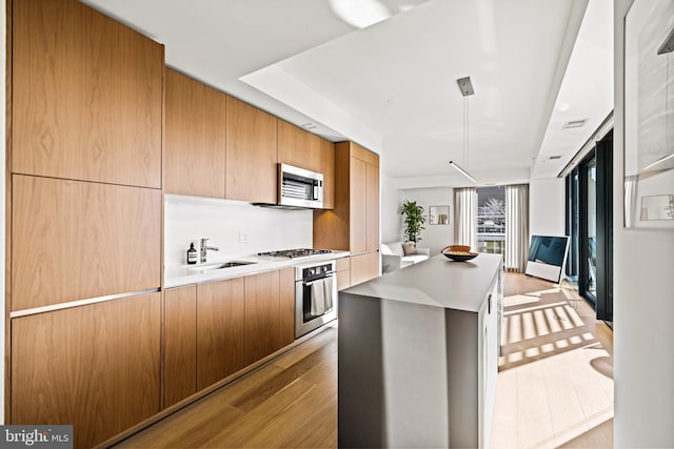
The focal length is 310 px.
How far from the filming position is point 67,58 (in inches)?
57.1

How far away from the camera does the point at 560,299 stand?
4664 mm

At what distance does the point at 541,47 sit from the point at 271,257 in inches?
114

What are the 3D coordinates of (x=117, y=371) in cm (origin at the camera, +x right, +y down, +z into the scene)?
(-117, 78, 163)

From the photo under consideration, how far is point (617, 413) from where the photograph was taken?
1.26m

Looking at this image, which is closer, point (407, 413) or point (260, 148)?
point (407, 413)

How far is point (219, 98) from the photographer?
249 centimetres

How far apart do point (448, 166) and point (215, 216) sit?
5.72 meters

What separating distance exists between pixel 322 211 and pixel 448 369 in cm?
300

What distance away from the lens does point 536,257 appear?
18.4ft

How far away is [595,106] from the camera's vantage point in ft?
9.00

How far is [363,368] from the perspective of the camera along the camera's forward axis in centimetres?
143

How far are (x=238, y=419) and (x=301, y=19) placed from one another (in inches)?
93.1

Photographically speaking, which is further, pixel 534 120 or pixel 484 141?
pixel 484 141

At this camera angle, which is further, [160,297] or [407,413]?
[160,297]

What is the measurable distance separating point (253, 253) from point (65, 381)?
1.93 meters

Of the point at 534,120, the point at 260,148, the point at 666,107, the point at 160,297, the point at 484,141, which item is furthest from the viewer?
the point at 484,141

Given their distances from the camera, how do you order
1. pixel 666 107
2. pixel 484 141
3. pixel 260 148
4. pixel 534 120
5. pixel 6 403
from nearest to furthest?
1. pixel 666 107
2. pixel 6 403
3. pixel 260 148
4. pixel 534 120
5. pixel 484 141

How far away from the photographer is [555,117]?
3066mm

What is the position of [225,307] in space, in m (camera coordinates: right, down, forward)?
(-0.82, 0.62, 2.27)

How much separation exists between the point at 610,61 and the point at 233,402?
331 centimetres

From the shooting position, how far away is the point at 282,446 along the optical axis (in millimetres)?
1652

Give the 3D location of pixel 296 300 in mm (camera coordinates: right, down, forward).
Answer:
(-393, 734, 2967)
